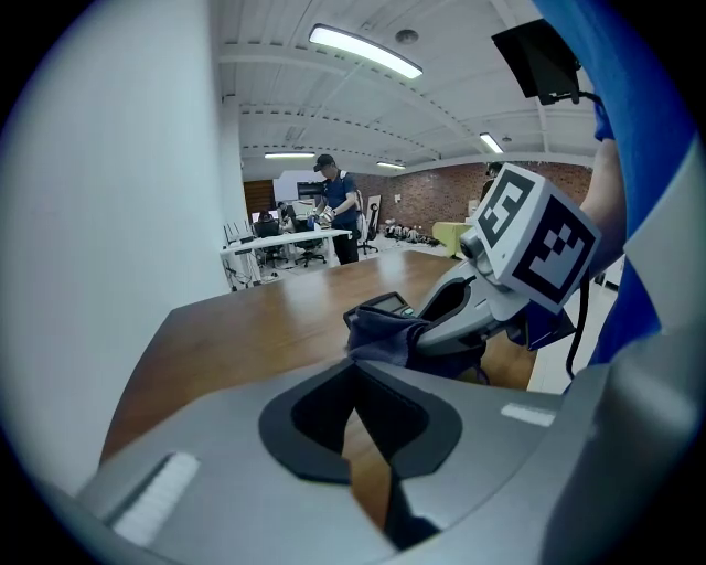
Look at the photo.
Taking depth into account, the person @ (x=334, y=209) and the spot at pixel (x=415, y=341) are 187 cm apart.
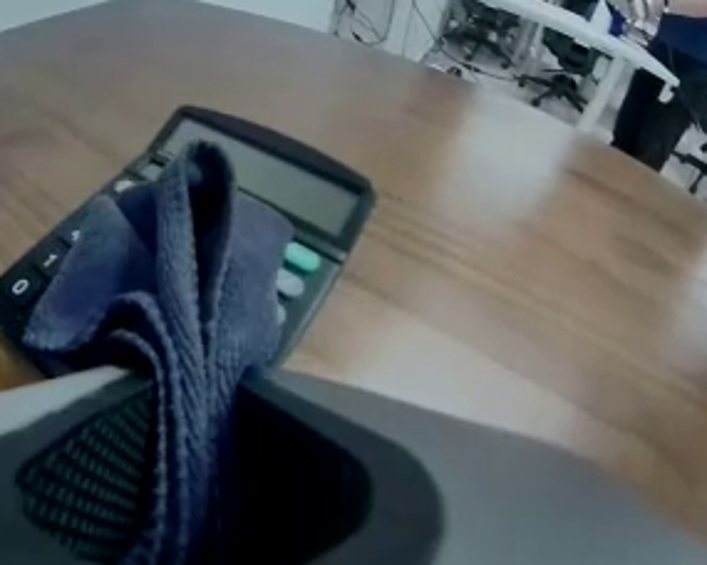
Taking depth into account, the cloth @ (x=162, y=367) and the spot at pixel (x=259, y=298) are 4 cm apart.
